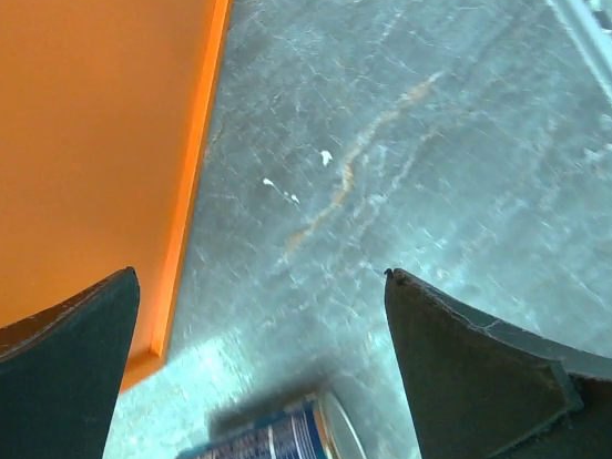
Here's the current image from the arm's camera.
Checking alignment with the tin located at (303,452): does the arm go left or right? Answer: right
